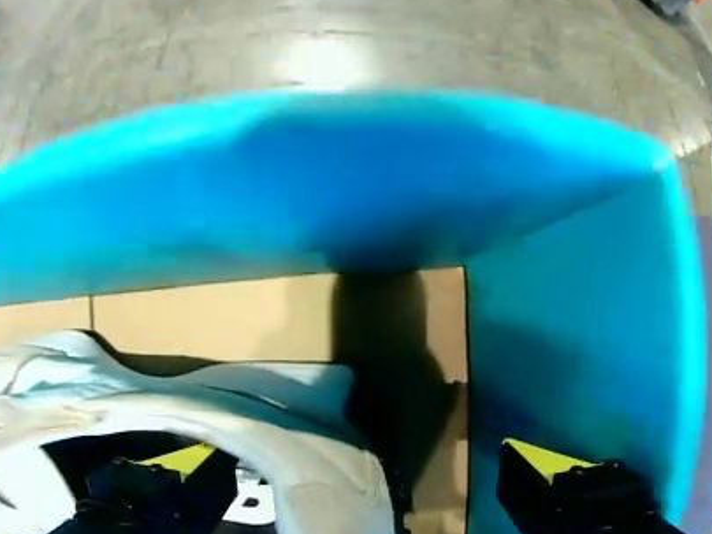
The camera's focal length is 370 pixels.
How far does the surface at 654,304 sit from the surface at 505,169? roughly 0.044 meters
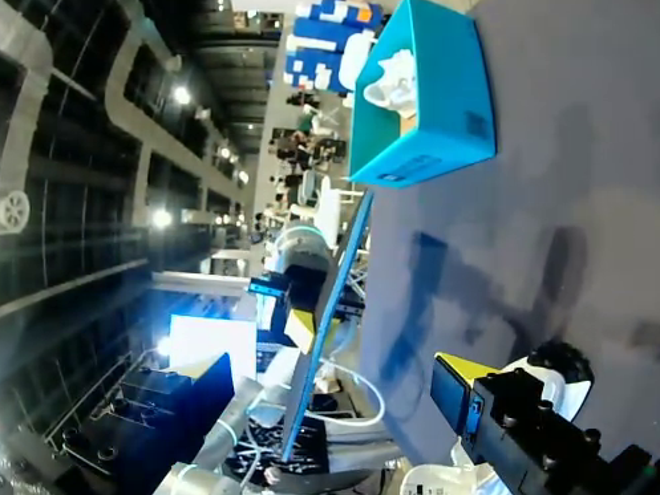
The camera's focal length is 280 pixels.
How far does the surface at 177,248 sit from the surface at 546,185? roughly 7.570 meters
